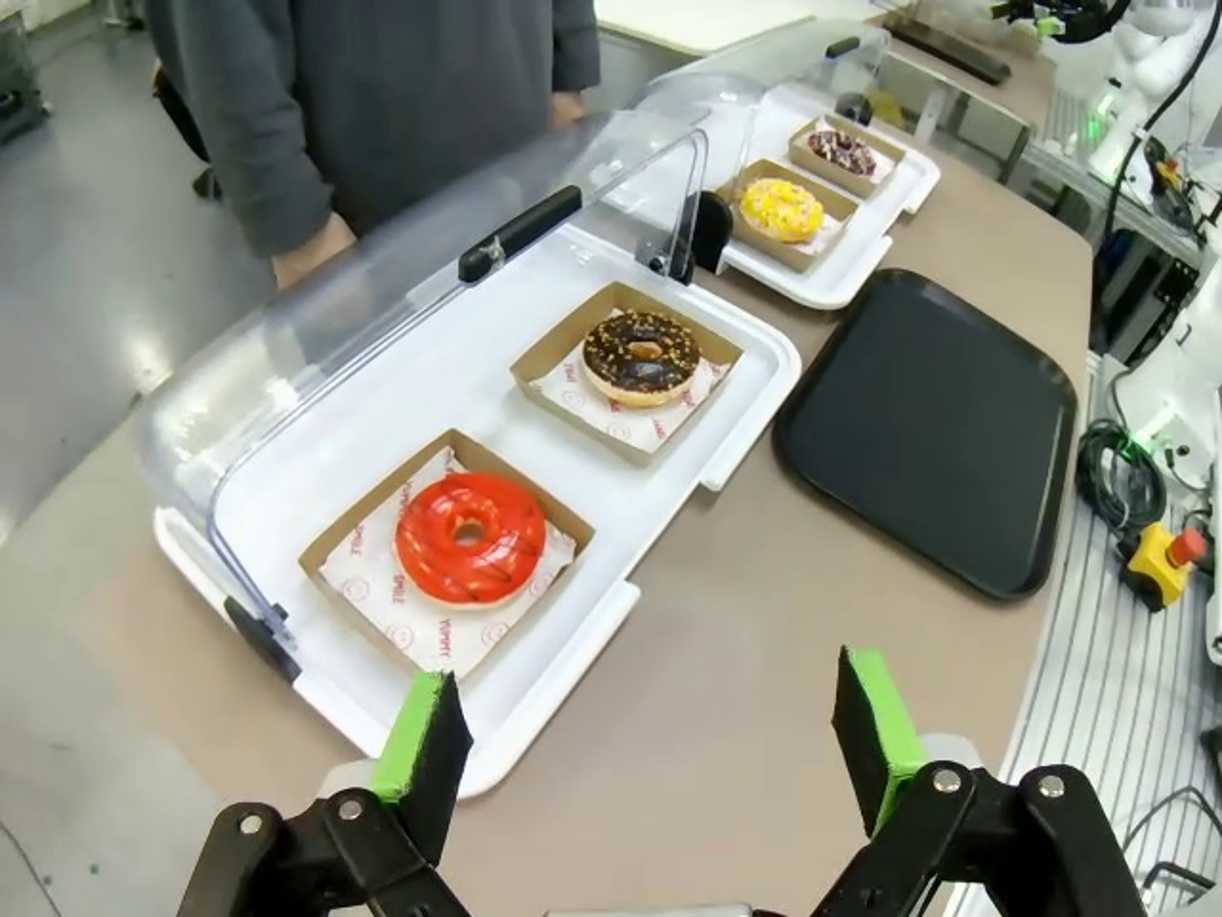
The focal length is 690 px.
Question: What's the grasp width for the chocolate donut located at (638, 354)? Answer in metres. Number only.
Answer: 0.090

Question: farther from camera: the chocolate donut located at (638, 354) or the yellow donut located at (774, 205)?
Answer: yellow donut

